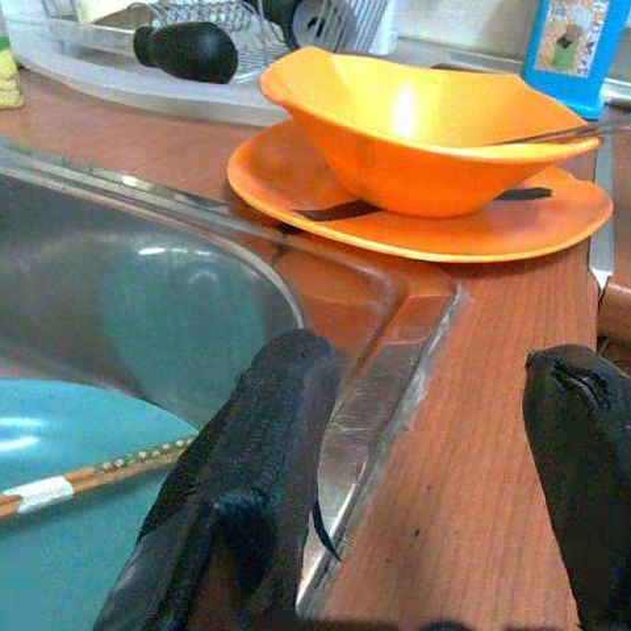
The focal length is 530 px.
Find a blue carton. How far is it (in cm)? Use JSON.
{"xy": [576, 51], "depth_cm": 57.3}
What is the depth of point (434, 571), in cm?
14.4
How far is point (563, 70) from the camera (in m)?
0.588
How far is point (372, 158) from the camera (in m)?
0.246
